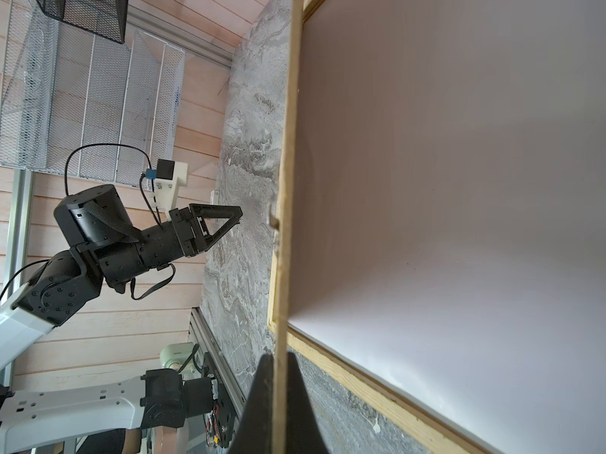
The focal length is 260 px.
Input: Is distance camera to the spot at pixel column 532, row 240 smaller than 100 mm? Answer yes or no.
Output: No.
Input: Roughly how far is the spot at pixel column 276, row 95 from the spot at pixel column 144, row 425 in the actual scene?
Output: 589 mm.
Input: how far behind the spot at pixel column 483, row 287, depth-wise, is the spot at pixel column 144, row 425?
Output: 242 mm.
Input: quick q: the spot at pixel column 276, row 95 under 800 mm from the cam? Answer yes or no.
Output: Yes.
